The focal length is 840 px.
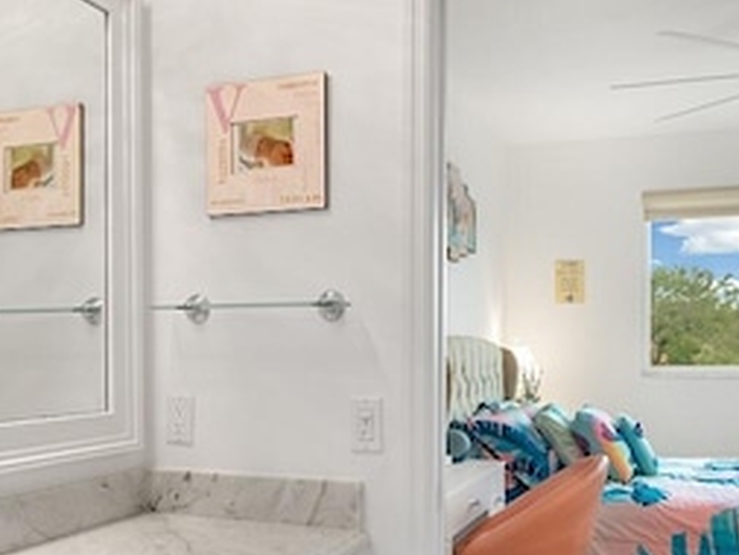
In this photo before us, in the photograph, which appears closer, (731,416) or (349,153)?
(349,153)

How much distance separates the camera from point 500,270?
5.93 meters

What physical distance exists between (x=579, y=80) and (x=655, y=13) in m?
0.95

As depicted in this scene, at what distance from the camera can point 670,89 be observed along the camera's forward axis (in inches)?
188

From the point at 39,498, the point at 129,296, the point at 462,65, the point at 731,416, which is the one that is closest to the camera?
the point at 39,498

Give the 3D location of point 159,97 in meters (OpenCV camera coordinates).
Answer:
(-0.52, -0.44, 2.13)

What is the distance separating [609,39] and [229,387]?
286 centimetres

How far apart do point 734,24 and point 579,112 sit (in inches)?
57.3

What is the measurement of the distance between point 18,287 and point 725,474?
3.62 m

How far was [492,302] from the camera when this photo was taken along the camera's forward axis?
18.6ft

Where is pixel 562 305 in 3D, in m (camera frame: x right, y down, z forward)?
(1.36, 0.21, 5.91)

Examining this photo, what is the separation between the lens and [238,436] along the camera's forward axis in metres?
1.98

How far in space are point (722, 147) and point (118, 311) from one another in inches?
188

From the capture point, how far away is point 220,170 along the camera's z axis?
203 cm

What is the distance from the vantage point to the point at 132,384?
6.64ft

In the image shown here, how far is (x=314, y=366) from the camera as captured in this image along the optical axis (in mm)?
1916

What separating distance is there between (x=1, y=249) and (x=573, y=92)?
12.3ft

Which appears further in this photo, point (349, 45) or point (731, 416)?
point (731, 416)

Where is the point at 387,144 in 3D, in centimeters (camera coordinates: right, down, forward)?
(4, -29, 189)

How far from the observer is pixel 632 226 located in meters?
5.79

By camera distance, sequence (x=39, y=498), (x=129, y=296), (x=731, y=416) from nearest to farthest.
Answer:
(x=39, y=498) → (x=129, y=296) → (x=731, y=416)

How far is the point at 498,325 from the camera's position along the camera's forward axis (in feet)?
19.1

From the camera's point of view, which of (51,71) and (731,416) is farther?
(731,416)
